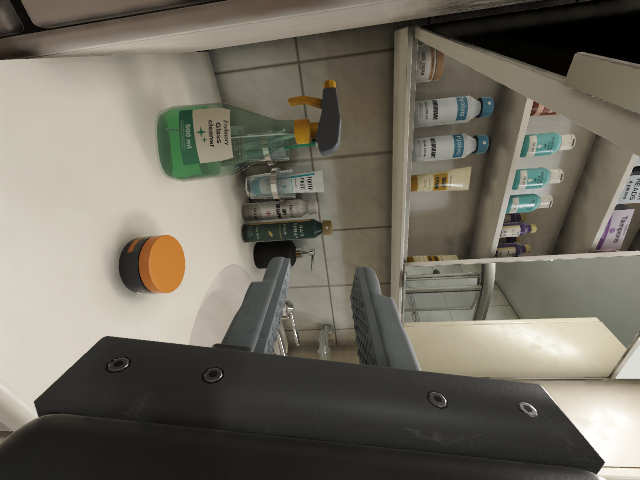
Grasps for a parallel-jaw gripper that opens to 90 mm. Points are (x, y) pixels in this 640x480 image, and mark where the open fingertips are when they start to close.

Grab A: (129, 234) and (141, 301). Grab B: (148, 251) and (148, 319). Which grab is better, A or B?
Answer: A

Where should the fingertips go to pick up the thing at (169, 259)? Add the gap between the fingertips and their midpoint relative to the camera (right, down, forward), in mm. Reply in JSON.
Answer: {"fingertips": [[144, 229], [146, 301]], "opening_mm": 90, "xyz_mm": [-218, 31, 370]}

